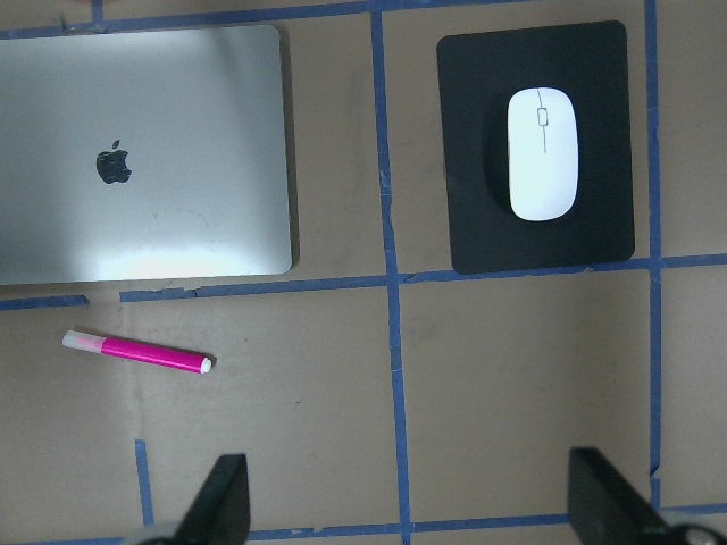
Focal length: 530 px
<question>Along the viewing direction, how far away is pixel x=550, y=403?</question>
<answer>Around 49.3 centimeters.</answer>
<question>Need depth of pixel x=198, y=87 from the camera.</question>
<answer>Around 46.1 centimeters.</answer>
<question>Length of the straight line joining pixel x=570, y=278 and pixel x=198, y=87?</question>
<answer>Around 37.5 centimeters.</answer>
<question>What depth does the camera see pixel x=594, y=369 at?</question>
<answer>Around 48.9 centimeters.</answer>
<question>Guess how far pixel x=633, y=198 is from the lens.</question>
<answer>Around 47.3 centimeters.</answer>
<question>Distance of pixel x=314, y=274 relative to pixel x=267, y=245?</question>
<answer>Around 4.9 centimeters.</answer>
